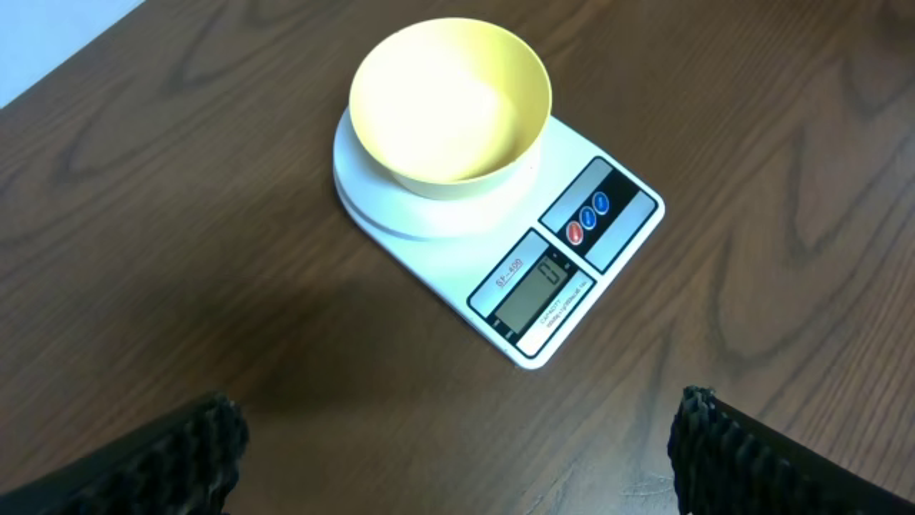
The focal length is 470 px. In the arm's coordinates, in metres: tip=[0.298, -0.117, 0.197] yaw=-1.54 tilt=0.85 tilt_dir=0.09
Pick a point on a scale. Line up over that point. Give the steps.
Scale: at (519, 251)
Going straight down, the gripper lands at: (478, 439)
Error right in the picture ≈ 0.028 m
Error up in the picture ≈ 0.114 m
Picture right, in the arm's axes = (cos(yaw), sin(yaw)) = (cos(-1.54), sin(-1.54)) = (0.031, -1.000)
Picture up, in the arm's axes = (-sin(yaw), cos(yaw)) = (1.000, 0.031)
Move = error right × picture right + error up × picture up = 0.028 × (0.031, -1.000) + 0.114 × (1.000, 0.031) = (0.115, -0.024) m
Goal = tip + move = (0.298, -0.117) + (0.115, -0.024) = (0.413, -0.141) m
Distance to move = √(0.115² + (-0.024)²) = 0.117 m
Lined up before the move (within 0.02 m)? 0.117 ≥ 0.02, so no
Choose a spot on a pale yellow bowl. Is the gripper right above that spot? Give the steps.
Pale yellow bowl: at (449, 93)
Going straight down, the gripper lands at: (478, 439)
Error right in the picture ≈ -0.017 m
Error up in the picture ≈ 0.217 m
Picture right, in the arm's axes = (cos(yaw), sin(yaw)) = (cos(-1.54), sin(-1.54)) = (0.031, -1.000)
Picture up, in the arm's axes = (-sin(yaw), cos(yaw)) = (1.000, 0.031)
Move = error right × picture right + error up × picture up = -0.017 × (0.031, -1.000) + 0.217 × (1.000, 0.031) = (0.216, 0.024) m
Goal = tip + move = (0.298, -0.117) + (0.216, 0.024) = (0.514, -0.093) m
Distance to move = √(0.216² + 0.024²) = 0.217 m
Lined up (within 0.02 m)? 0.217 ≥ 0.02, so no
